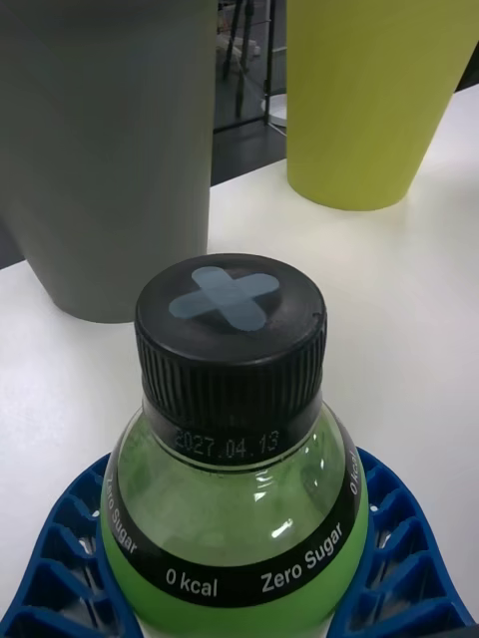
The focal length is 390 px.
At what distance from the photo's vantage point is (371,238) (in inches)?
16.67

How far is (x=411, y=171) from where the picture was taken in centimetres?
44.5

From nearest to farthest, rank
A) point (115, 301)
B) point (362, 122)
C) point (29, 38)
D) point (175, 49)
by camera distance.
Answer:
point (29, 38) < point (175, 49) < point (115, 301) < point (362, 122)

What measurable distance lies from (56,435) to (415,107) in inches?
16.58

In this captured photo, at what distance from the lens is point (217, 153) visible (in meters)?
2.121

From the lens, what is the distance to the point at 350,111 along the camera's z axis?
0.375 m

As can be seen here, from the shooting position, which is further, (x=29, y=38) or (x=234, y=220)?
(x=234, y=220)

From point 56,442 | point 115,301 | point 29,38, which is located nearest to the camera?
point 29,38

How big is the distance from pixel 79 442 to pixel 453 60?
444 millimetres

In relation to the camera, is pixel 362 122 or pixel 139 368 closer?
pixel 139 368

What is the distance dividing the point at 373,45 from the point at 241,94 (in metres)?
2.630

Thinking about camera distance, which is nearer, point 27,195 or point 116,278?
point 27,195

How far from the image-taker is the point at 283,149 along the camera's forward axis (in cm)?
214.4

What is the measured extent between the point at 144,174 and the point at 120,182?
0.016 metres

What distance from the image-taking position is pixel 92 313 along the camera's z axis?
335mm

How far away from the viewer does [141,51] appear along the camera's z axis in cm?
19.5

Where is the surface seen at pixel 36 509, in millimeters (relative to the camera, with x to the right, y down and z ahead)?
(-124, 116, 238)

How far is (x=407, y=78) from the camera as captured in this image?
0.345m

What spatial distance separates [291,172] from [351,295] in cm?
20.2

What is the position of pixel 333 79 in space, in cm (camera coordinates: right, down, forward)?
(8.9, -22.5, 36.1)

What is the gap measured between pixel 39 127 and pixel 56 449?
20.0cm

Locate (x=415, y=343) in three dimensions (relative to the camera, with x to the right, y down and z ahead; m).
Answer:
(0.148, 0.019, 0.325)

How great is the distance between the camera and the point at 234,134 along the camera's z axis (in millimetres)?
2287
